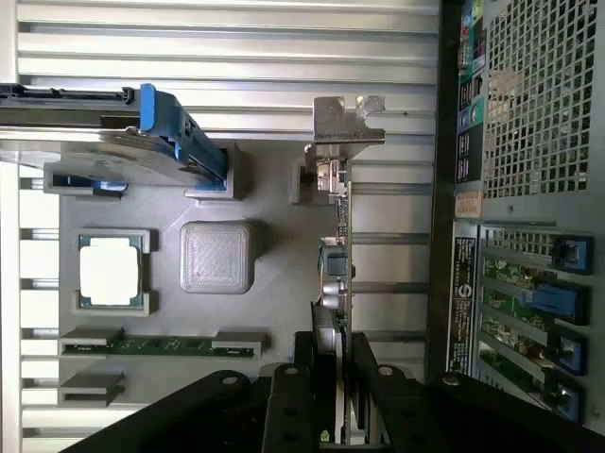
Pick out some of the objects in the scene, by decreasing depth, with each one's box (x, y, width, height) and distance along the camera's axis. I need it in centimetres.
gray fixture plate: [60, 142, 276, 261]; 28.7 cm
green RAM module: [62, 336, 192, 22]; 26.8 cm
gray plastic block: [59, 372, 65, 36]; 26.5 cm

